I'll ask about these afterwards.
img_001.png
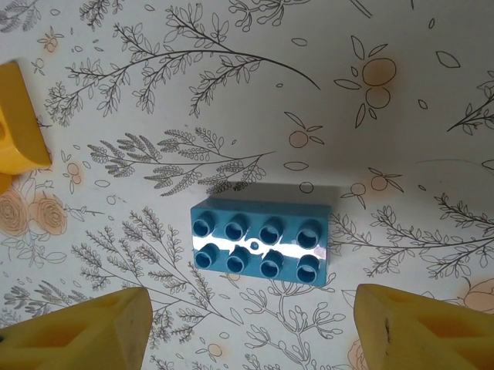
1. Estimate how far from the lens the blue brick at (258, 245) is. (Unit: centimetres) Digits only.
13.5
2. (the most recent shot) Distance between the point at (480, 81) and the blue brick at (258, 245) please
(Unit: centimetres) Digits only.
10.8
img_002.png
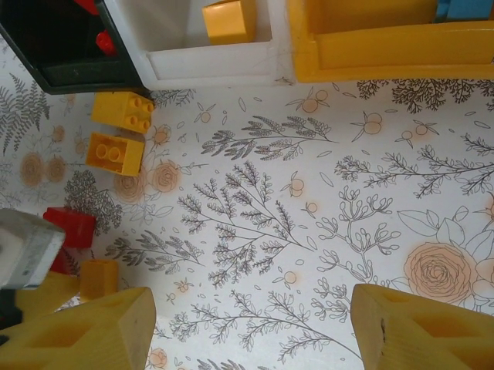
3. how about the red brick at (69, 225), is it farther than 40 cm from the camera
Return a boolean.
False
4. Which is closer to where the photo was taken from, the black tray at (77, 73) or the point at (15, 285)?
point at (15, 285)
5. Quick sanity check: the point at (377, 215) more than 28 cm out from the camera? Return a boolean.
False
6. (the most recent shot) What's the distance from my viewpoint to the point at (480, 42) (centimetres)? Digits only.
15.0
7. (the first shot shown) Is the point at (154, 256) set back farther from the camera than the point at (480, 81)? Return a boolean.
True
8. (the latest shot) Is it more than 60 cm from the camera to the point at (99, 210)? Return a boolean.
False
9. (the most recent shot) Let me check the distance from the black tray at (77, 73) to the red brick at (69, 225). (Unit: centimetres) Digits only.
14.2
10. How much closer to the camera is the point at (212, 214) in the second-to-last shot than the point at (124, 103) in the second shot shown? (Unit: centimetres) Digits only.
11.5
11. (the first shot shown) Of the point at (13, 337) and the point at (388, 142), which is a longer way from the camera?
point at (388, 142)
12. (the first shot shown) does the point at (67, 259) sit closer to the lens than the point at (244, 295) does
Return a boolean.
False
